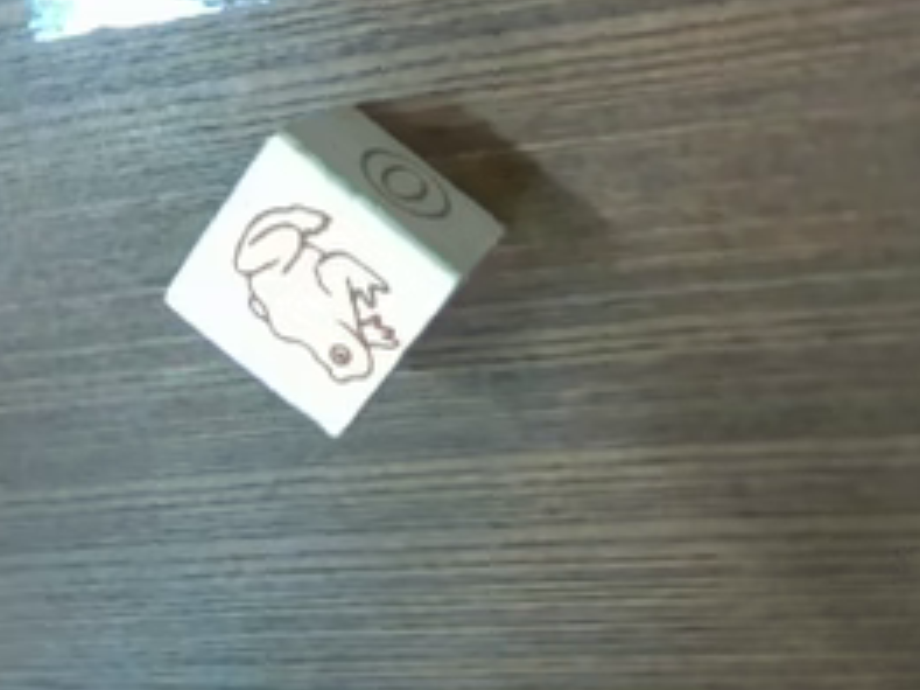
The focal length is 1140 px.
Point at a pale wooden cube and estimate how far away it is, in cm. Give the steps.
Position in the image: (334, 257)
Endpoints: (239, 190), (417, 331)
Apparent size = sqrt((417 - 239)^2 + (331 - 190)^2) = 227 px
True size: about 2.9 cm
Distance = focal length * true size / apparent size = 1140 * 2.9 / 227 = 14.6 cm
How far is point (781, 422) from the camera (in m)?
0.17
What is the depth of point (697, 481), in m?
0.17
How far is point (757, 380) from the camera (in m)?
0.17
